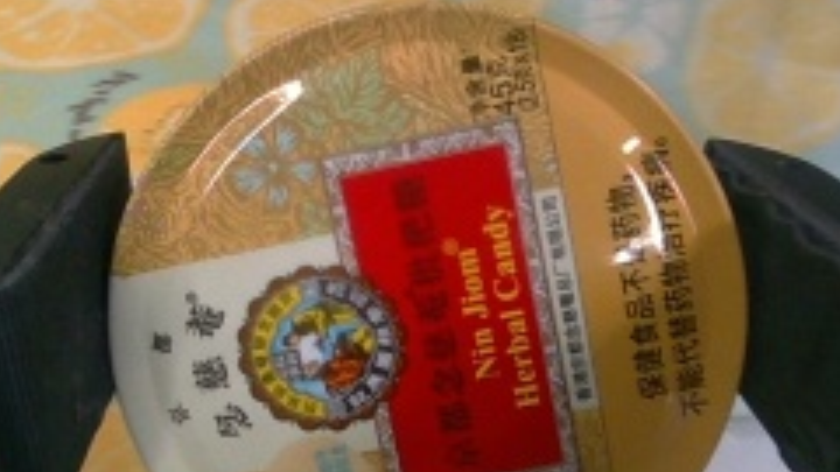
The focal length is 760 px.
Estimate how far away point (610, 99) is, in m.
0.091
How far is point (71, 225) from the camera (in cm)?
8.7
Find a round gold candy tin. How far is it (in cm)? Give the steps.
Location: (428, 281)
Edge pixels: (113, 314), (743, 314)
Size in pixels = 743 - 113 = 630 px
Actual size ≈ 7.7 cm
Depth = focal length * actual size / size in pixels = 760 * 7.7 / 630 = 9.3 cm
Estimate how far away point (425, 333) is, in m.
0.093
